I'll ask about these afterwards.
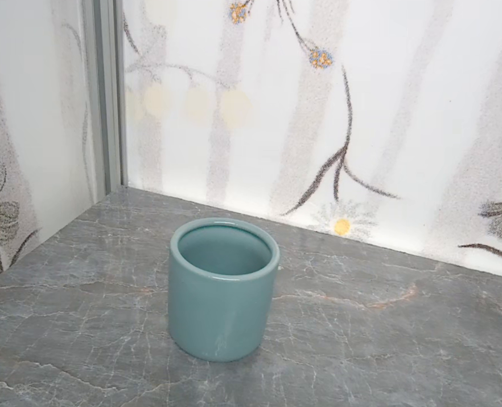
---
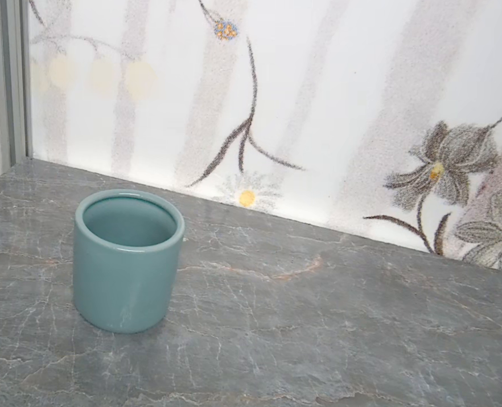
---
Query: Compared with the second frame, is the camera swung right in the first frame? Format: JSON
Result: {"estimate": "no"}
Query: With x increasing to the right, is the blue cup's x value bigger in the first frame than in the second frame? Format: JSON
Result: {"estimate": "yes"}
